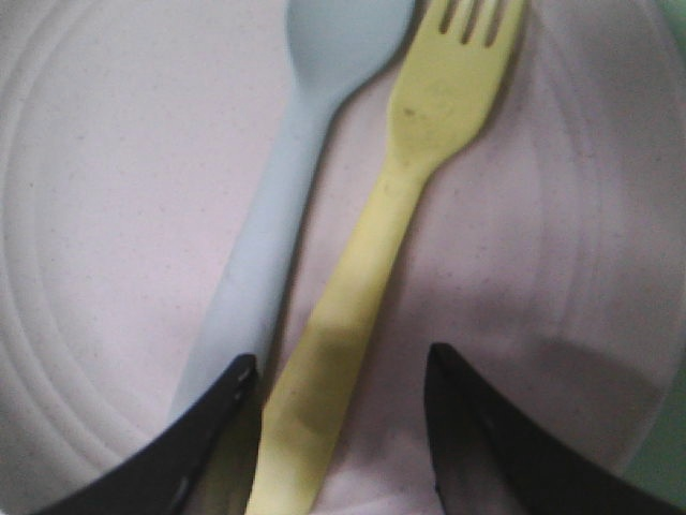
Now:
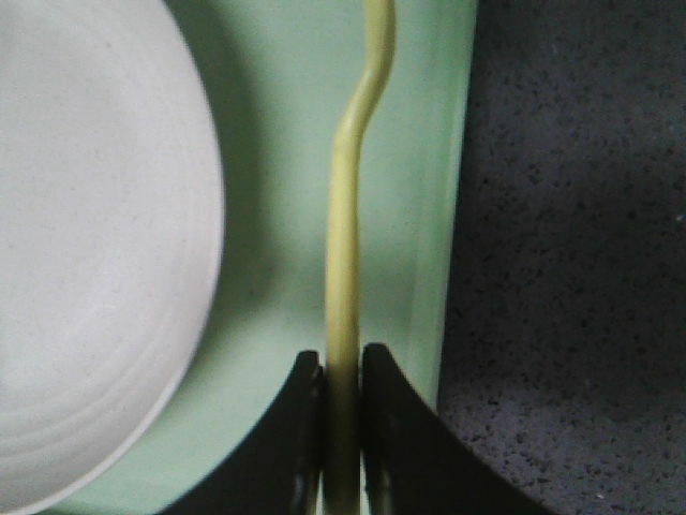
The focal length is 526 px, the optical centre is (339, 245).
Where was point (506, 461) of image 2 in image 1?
out of view
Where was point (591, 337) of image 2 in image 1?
out of view
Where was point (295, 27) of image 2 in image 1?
out of view
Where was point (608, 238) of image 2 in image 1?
out of view
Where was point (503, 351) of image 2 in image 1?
out of view
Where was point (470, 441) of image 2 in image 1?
out of view
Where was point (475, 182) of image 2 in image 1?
out of view
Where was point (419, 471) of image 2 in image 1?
on the gripper
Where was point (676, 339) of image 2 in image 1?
out of view
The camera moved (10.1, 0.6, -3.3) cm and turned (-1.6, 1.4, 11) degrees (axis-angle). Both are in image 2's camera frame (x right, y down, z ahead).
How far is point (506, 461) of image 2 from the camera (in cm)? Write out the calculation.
In image 1: out of view, so can't triangulate
Depth ~ 16.9 cm
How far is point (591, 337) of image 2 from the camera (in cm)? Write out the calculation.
In image 1: out of view, so can't triangulate
Depth ~ 16.4 cm
